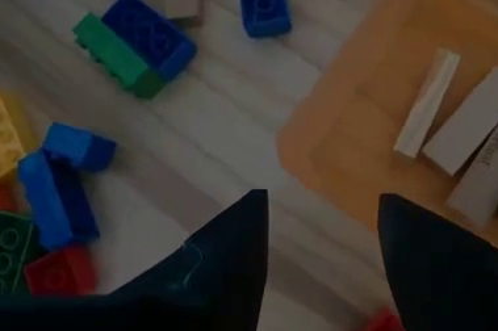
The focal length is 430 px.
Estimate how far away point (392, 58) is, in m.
0.30
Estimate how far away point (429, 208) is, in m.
0.27
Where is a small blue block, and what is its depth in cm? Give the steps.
Position in the image: (263, 7)
Endpoints: (240, 13), (288, 5)
Size in pixels = √((288 − 240)² + (13 − 5)²) = 49 px
Actual size ≈ 3.4 cm
Distance = focal length × actual size ÷ size in pixels = 430 × 3.4 ÷ 49 = 29.8 cm
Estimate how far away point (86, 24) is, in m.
0.29
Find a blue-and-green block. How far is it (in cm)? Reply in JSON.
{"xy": [137, 40], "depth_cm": 29.5}
